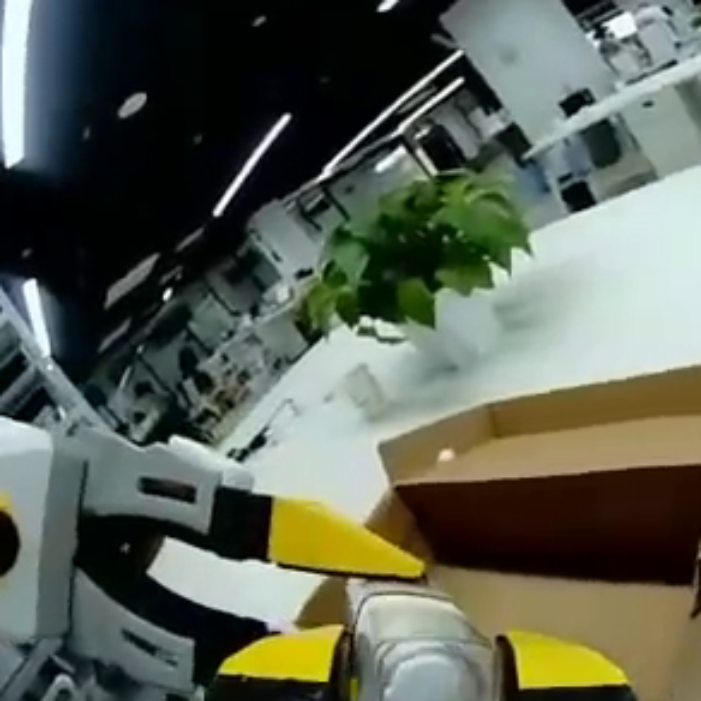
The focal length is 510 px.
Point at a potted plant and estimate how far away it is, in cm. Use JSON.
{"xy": [409, 265], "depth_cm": 69.1}
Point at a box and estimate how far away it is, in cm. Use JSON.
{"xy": [579, 512], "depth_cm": 31.7}
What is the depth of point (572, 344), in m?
0.636
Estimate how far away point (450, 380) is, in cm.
80.6
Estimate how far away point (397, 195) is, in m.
0.708
